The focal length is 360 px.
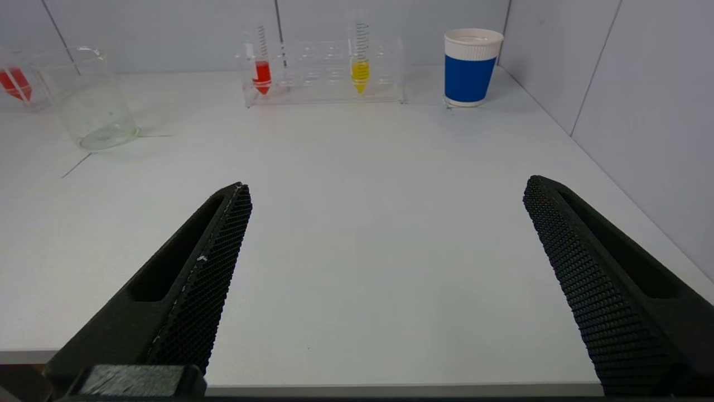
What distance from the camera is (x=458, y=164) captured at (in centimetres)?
39.2

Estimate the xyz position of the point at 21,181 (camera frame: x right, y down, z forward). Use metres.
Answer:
(-0.365, -0.026, 0.389)

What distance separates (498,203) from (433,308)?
0.456ft

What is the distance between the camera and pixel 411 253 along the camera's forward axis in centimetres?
29.1

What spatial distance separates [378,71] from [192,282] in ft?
1.725

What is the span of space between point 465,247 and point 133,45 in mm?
699

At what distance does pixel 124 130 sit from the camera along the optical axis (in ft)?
1.483

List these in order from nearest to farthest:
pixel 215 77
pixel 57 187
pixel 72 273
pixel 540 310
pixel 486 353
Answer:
pixel 486 353, pixel 540 310, pixel 72 273, pixel 57 187, pixel 215 77

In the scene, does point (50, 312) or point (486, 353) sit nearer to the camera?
point (486, 353)

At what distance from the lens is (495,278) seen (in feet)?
0.878

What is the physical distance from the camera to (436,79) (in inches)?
23.72

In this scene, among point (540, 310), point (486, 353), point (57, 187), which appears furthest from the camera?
point (57, 187)

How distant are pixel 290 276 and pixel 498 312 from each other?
151 millimetres

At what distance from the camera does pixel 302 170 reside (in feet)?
1.288

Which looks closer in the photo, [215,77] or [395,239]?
[395,239]

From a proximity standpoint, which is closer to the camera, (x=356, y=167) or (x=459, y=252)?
(x=459, y=252)

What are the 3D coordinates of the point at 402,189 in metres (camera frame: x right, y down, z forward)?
(0.042, -0.016, 0.359)

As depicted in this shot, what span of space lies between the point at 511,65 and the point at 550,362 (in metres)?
0.539

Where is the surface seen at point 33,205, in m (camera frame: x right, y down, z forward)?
(-0.321, 0.000, 0.354)

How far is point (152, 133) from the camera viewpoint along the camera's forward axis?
0.475m

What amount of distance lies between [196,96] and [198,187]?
0.273 metres

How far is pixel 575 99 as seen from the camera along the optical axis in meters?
0.423

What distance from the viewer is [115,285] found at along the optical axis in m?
0.272
